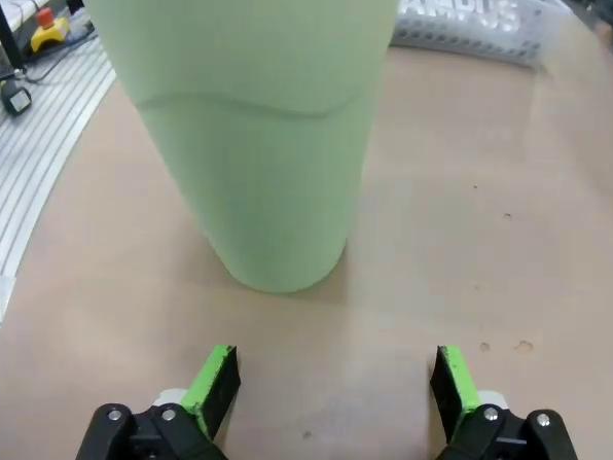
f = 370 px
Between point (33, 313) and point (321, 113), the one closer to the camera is point (321, 113).
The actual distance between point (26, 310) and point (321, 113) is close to 7.7 inches.
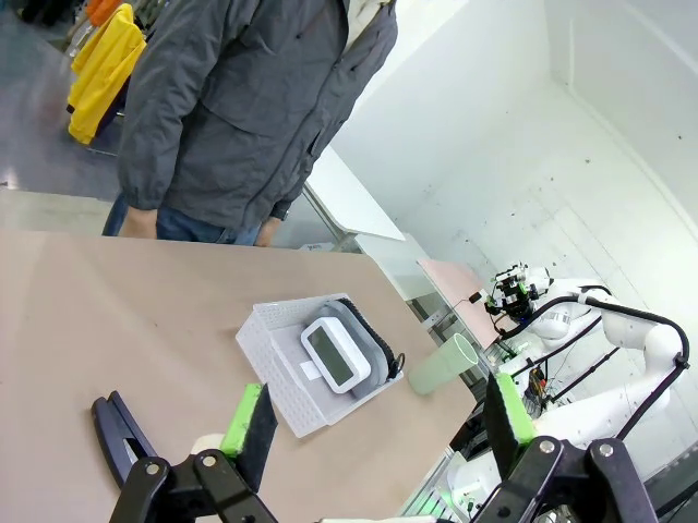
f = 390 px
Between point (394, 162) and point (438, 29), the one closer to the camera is point (438, 29).
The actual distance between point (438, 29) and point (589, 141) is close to 88.9 inches.
